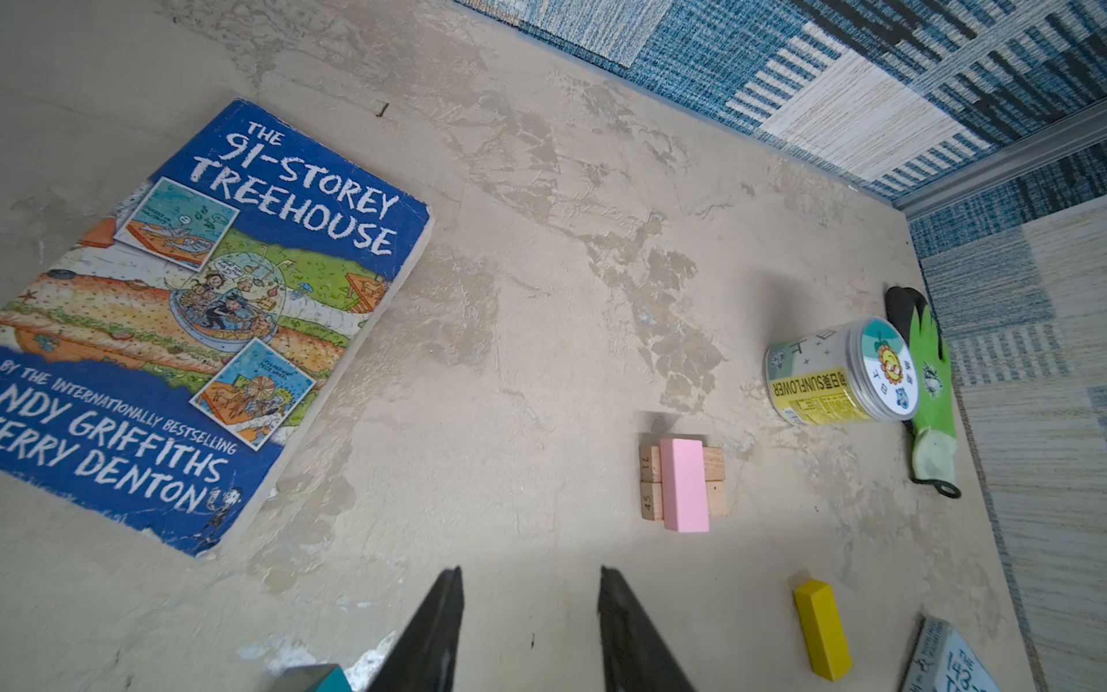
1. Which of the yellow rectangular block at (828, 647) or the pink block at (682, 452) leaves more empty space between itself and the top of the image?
the yellow rectangular block
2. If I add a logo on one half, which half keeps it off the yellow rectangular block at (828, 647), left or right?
left
